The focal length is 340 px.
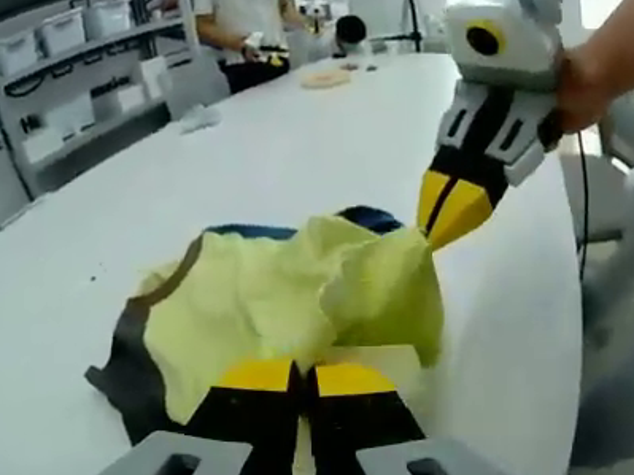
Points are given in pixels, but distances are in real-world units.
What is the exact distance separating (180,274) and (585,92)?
43.6 cm

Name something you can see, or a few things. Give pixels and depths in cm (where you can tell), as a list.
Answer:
- white desk (37, 350)
- person (235, 7): 121.0 cm
- yellow garment (289, 293)

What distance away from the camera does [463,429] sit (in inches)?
8.19

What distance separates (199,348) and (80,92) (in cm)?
269.0

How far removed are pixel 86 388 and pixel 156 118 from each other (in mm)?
2737

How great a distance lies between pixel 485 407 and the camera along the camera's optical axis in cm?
21.7

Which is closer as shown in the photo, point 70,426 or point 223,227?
point 70,426

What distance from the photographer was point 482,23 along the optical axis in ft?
0.500

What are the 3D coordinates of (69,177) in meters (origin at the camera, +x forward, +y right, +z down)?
(1.958, -1.823, -0.398)

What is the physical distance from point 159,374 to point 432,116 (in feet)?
2.487

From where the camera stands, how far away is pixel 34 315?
14.27 inches

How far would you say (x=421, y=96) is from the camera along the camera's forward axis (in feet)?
2.949

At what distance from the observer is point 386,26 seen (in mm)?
4814

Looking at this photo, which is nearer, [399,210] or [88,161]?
[399,210]

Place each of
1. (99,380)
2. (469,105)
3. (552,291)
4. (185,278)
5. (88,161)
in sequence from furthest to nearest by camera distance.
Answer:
(88,161), (185,278), (552,291), (99,380), (469,105)

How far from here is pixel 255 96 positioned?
1222 mm

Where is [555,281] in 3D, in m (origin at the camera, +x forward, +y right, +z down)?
(0.295, 0.256, 0.054)

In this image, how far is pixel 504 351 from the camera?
9.94 inches
